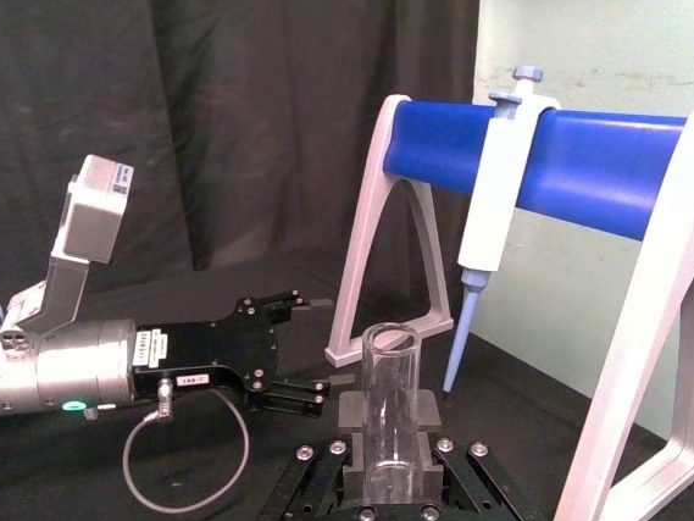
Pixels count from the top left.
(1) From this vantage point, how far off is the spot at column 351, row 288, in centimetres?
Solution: 51.3 cm
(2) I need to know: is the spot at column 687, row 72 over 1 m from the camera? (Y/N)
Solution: N
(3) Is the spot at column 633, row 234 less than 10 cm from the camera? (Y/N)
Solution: N
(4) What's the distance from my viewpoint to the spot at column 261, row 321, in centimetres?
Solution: 36.6 cm
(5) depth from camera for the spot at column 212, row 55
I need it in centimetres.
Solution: 65.4 cm
